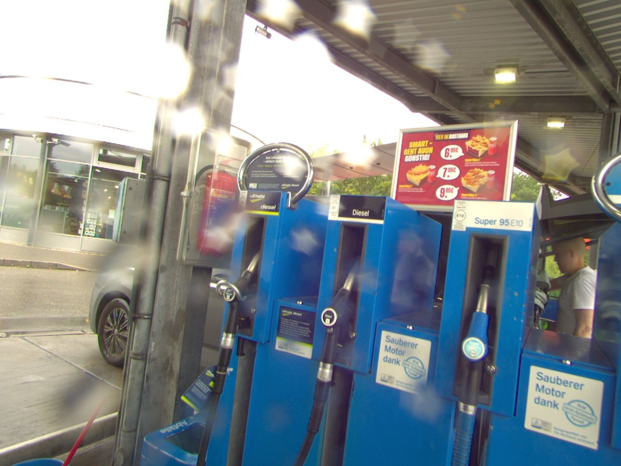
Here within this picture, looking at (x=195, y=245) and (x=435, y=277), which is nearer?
(x=435, y=277)

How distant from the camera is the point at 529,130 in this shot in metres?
1.21

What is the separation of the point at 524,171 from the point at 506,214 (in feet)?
0.58

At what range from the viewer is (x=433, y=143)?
4.29 feet

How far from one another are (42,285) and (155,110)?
286 inches

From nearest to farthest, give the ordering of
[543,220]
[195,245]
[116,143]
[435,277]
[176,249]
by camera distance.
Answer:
[543,220], [435,277], [195,245], [176,249], [116,143]

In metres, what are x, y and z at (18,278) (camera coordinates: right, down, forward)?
(-5.97, 0.91, 8.19)

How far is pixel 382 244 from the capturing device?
1.17m

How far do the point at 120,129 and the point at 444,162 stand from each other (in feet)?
46.5

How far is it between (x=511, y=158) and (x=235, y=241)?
1.30 m

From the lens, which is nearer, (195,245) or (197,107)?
(195,245)

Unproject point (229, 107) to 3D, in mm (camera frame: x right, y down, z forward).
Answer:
(-411, -614, 2002)

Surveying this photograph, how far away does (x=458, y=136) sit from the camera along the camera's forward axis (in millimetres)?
1203

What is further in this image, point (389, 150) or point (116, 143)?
point (116, 143)

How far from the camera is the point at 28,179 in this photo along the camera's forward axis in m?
18.5

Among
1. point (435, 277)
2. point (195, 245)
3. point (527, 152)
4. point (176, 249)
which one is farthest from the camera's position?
point (176, 249)

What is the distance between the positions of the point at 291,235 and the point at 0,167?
706 inches

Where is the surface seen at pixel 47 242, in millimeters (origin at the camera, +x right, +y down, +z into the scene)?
(-8840, 308, 13433)

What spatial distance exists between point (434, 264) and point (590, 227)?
105 centimetres

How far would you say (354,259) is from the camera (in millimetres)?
1827

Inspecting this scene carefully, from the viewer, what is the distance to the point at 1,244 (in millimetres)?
12752

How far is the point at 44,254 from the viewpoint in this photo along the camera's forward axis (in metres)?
11.1

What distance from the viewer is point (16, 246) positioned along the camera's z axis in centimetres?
1249
